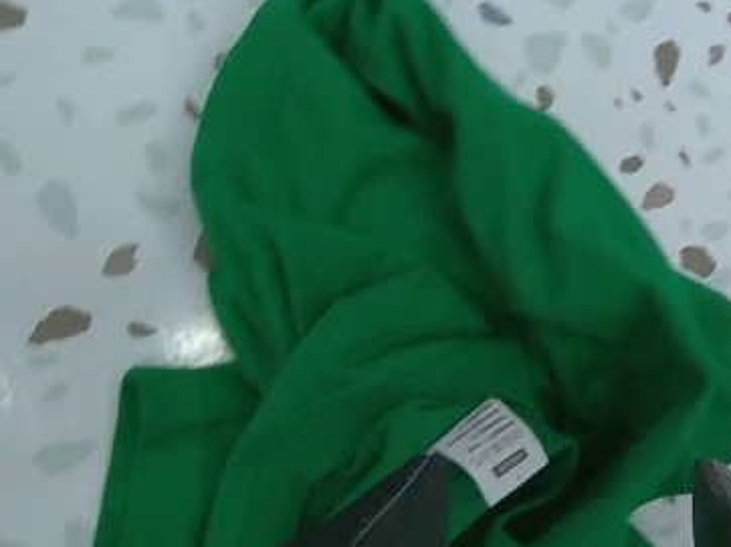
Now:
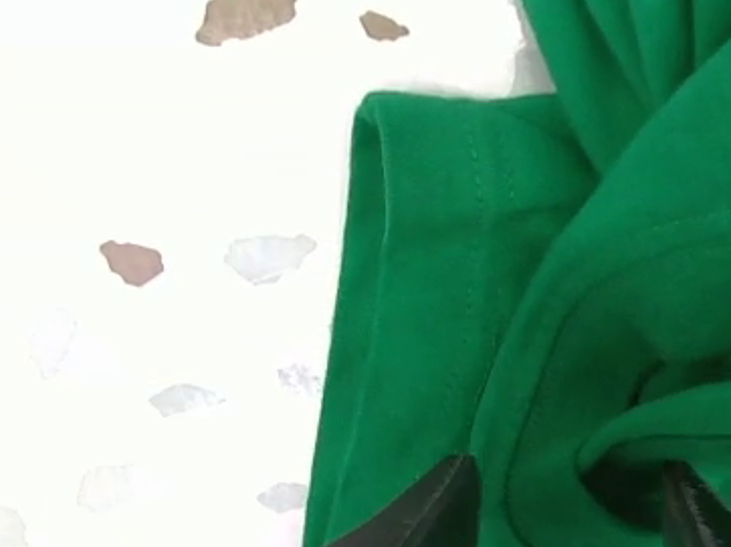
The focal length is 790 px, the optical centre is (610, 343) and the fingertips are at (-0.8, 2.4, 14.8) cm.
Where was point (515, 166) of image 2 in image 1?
[213, 397]
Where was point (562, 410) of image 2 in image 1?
[263, 518]
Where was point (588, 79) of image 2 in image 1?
[253, 350]
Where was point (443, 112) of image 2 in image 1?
[174, 373]
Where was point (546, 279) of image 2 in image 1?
[242, 449]
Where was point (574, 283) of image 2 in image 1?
[260, 448]
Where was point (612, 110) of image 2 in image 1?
[265, 364]
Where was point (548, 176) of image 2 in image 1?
[230, 400]
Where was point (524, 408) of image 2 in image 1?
[240, 522]
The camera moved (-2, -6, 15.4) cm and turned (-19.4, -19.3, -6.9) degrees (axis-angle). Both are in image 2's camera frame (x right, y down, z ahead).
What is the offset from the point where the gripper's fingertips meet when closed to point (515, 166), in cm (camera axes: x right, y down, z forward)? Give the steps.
In image 1: (213, 397)
Lens distortion: small
With the camera's turn undone = (213, 397) rotated by (19.4, 19.3, 6.9) degrees = (512, 100)
Parallax in y = 100 - 166 = -66 px
Pixels from centre = 100 - 343 = -243 px
Depth = (focal length × move down - pixels from centre × move ahead) / parallax = (790 × (-6) - (-243) × 15.4) / (-66) = (-4740 - (-3742.2)) / (-66) = -997.8 / (-66) = 15.1 cm
Right of the camera = (x - centre x) × depth / focal length = (515 - 610) × 15.1 / 790 = -1.8 cm
Down from the camera = (y - centre y) × depth / focal length = (166 - 343) × 15.1 / 790 = -3.4 cm
From the fingertips = (right, down, depth) - fingertips = (-1.8, -3.4, 15.1) - (-0.8, 2.4, 14.8) = (-1.0, -5.8, 0.3) cm
Would closing now pinch that exact spot? no
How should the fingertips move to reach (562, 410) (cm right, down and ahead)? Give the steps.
In image 1: (263, 518)
Lens distortion: small
With the camera's turn undone = (263, 518) rotated by (19.4, 19.3, 6.9) degrees = (551, 219)
Parallax in y = 219 - 410 = -191 px
Pixels from centre = 219 - 343 = -124 px
Depth = (focal length × move down - pixels from centre × move ahead) / parallax = (790 × (-6) - (-124) × 15.4) / (-191) = (-4740 - (-1909.6)) / (-191) = -2830.4 / (-191) = 14.8 cm
Right of the camera = (x - centre x) × depth / focal length = (562 - 610) × 14.8 / 790 = -0.9 cm
Down from the camera = (y - centre y) × depth / focal length = (410 - 343) × 14.8 / 790 = 1.3 cm
From the fingertips = (right, down, depth) - fingertips = (-0.9, 1.3, 14.8) - (-0.8, 2.4, 14.8) = (-0.1, -1.1, 0.0) cm
Would closing now pinch that exact spot? maybe
